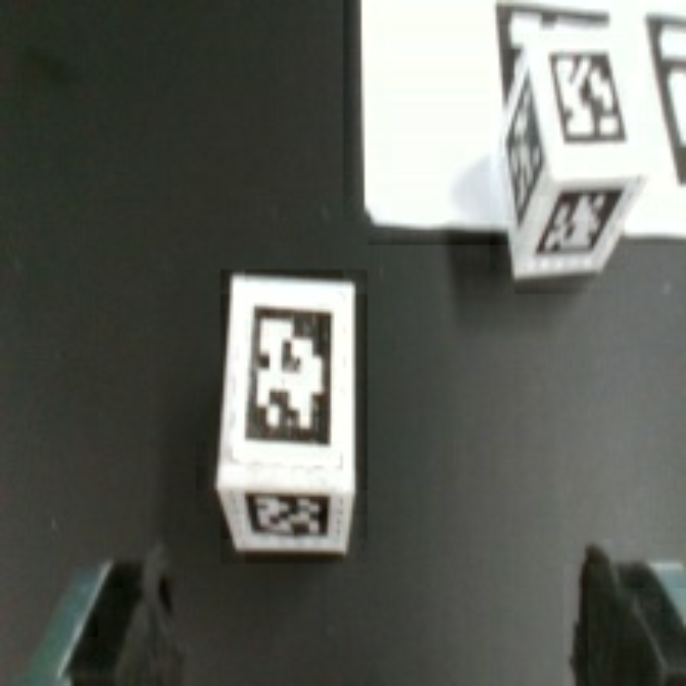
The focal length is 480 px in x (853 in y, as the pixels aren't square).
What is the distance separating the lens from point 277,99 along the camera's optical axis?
0.17 m

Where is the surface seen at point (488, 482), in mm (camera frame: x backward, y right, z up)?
(-142, 41, -24)

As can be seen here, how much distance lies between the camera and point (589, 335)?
156 millimetres

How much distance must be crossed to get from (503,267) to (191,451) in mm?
104

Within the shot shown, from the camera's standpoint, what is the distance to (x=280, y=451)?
0.358ft

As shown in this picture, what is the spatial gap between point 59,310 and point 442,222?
0.12 meters

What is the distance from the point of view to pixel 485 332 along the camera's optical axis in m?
0.15

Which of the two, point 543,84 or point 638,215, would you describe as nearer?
point 543,84

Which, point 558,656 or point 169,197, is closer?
point 558,656

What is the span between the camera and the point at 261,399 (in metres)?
0.11

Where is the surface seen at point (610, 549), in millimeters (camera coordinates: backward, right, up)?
(-139, 75, -34)

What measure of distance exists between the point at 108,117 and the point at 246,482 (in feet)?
0.34

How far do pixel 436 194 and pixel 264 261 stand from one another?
0.06 meters

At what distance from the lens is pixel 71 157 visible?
16.0 cm

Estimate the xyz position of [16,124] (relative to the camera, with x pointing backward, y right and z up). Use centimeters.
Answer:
(-16.2, -11.1, 4.0)

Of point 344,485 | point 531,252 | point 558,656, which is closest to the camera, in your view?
point 344,485

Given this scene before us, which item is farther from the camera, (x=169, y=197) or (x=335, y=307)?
(x=169, y=197)

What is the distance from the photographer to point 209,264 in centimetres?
15.4

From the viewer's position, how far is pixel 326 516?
0.12m

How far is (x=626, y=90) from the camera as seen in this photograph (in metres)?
0.14

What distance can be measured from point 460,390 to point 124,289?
0.10 meters

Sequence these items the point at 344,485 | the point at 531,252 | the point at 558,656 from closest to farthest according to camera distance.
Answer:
the point at 344,485
the point at 558,656
the point at 531,252

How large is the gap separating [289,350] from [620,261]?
0.386 feet
